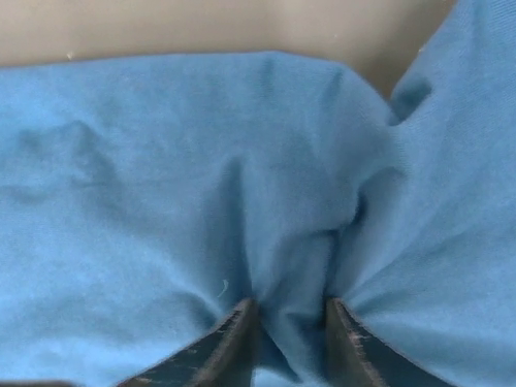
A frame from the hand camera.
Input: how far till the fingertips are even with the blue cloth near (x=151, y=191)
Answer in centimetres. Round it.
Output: Approximately 2 centimetres.
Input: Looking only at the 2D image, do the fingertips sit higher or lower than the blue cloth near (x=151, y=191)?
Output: Lower.
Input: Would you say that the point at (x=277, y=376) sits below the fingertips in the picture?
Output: Yes.
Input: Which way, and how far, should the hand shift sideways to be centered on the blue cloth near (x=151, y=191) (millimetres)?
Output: Left 46 millimetres.
